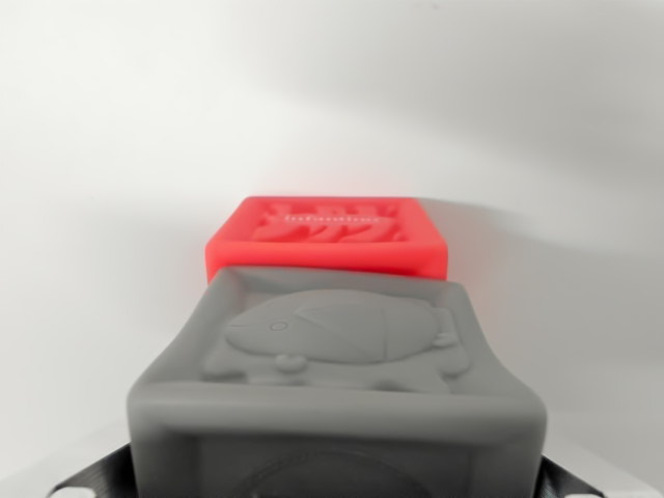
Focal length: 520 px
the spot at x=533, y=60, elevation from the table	0 inches
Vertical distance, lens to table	6 inches
